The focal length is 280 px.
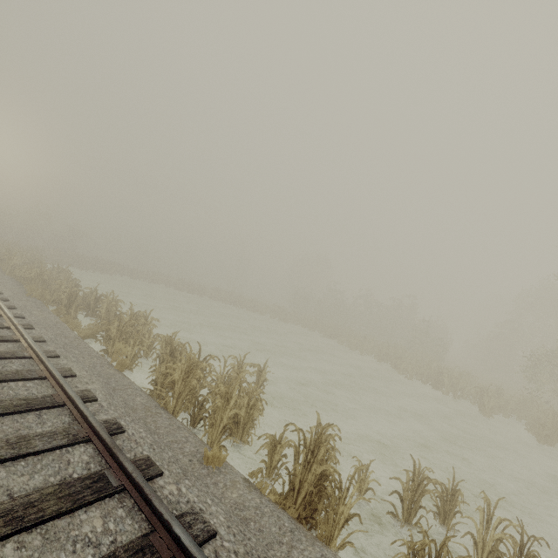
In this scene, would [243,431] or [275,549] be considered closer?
[275,549]

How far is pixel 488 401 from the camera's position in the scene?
15172 mm

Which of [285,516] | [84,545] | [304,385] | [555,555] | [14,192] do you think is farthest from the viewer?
[14,192]

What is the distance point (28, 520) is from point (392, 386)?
18.9 metres

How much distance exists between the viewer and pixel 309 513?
464 cm

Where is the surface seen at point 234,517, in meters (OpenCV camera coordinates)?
(-0.61, 3.31, 3.87)

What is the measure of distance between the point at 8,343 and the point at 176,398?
4.53 m

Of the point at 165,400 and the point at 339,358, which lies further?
the point at 339,358

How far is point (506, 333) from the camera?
99.0ft

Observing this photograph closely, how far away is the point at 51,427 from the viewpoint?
14.8 ft

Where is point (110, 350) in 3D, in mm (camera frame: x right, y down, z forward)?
(-5872, 2504, 9711)

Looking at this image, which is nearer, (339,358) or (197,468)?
(197,468)

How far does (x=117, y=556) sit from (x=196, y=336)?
626 inches

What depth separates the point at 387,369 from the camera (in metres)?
23.2

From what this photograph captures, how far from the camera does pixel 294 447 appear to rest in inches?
197

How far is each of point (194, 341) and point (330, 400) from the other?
29.1 ft

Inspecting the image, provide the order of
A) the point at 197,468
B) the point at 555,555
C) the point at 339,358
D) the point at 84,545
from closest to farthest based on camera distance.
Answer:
the point at 84,545
the point at 197,468
the point at 555,555
the point at 339,358

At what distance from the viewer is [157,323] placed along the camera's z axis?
1898cm
